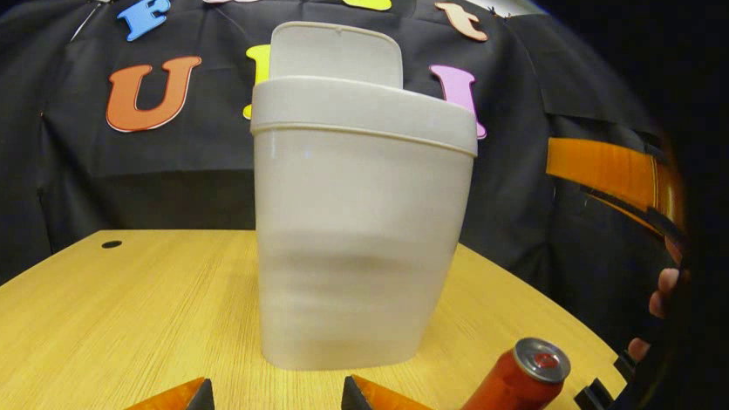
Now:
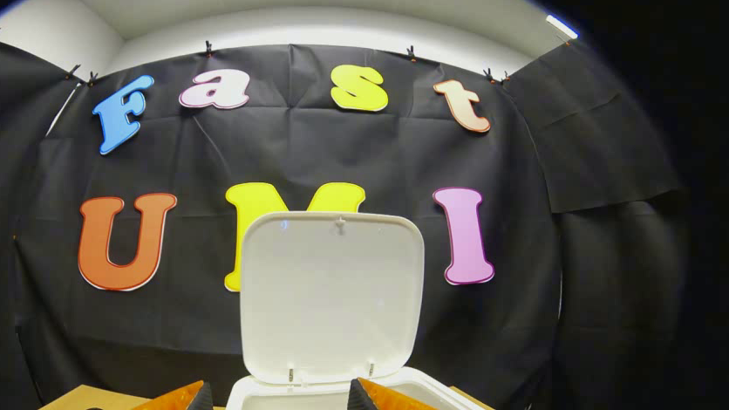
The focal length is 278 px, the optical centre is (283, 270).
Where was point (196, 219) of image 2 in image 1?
[219, 70]
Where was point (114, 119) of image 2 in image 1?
[140, 17]
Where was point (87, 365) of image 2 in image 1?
[105, 202]
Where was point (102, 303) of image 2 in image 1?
[127, 143]
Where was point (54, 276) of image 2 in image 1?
[81, 135]
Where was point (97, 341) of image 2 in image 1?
[119, 182]
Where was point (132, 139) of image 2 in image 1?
[159, 27]
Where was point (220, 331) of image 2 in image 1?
[237, 150]
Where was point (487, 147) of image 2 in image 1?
[483, 51]
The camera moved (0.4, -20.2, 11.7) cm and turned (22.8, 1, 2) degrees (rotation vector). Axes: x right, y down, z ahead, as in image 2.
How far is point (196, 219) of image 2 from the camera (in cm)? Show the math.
In image 1: (219, 70)
Lens distortion: too large to triangulate
Estimated depth ≈ 64.2 cm
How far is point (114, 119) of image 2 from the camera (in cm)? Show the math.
In image 1: (140, 17)
Lens distortion: too large to triangulate
Estimated depth ≈ 63.4 cm
